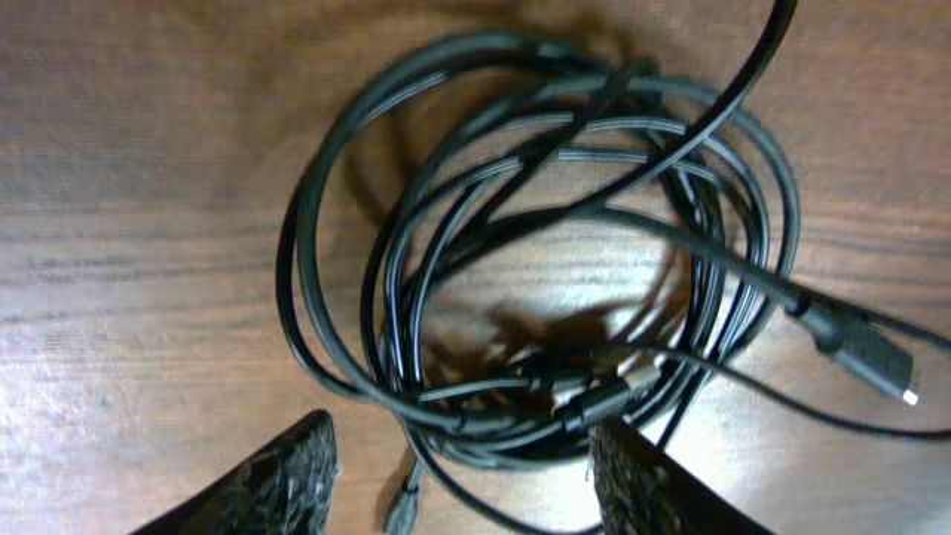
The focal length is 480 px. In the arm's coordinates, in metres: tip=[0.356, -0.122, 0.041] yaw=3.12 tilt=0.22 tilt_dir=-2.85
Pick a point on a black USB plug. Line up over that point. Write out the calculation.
Black USB plug: pixel (864, 351)
Spot straight below the gripper: (436, 316)
Error right in the picture ≈ 0.090 m
Error up in the picture ≈ 0.010 m, ignoring height (the point only appears below the landing spot because of the viewpoint)
Picture right, in the arm's axes = (cos(yaw), sin(yaw)) = (cos(3.12), sin(3.12)) = (-1.000, 0.022)
Picture up, in the arm's axes = (-sin(yaw), cos(yaw)) = (-0.022, -1.000)
Move = error right · picture right + error up · picture up = 0.090 · (-1.000, 0.022) + 0.010 · (-0.022, -1.000) = (-0.090, -0.008) m
Goal = tip + move = (0.356, -0.122) + (-0.090, -0.008) = (0.266, -0.130) m
Distance to move = √((-0.090)² + (-0.008)²) = 0.090 m
Lined up already (within 0.02 m)? 0.090 ≥ 0.02, so no
